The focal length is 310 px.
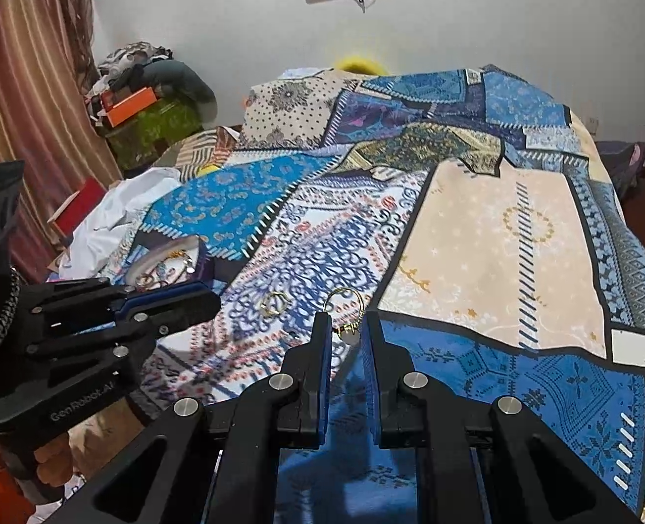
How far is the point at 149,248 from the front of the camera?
360mm

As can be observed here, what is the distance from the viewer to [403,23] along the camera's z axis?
3.395 ft

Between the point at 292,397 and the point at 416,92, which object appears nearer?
the point at 292,397

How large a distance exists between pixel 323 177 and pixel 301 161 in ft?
0.436

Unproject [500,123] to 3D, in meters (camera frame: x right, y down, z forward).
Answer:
(0.364, -0.283, 0.504)

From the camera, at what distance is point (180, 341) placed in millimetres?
208

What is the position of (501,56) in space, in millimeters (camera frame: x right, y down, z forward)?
(807, -935, 980)

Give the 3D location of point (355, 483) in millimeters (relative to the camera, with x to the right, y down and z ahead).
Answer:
(12, 94, 104)

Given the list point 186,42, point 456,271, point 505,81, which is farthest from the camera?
point 186,42

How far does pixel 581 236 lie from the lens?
0.683ft

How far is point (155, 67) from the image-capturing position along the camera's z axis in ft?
4.019

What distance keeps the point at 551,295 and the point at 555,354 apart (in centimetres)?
5.9

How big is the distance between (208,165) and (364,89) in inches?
24.69

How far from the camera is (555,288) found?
183mm

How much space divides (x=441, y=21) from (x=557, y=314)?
1407 millimetres

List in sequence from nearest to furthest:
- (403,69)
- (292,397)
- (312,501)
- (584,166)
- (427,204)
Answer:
1. (292,397)
2. (312,501)
3. (427,204)
4. (584,166)
5. (403,69)

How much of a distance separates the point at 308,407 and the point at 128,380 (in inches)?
3.40

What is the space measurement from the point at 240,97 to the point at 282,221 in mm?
1578

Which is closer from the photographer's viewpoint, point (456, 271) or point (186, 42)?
point (456, 271)

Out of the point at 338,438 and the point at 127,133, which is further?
the point at 127,133

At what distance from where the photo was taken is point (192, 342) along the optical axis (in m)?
0.204

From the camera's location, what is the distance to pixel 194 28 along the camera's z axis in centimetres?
124.8

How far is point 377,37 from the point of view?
1.124 m
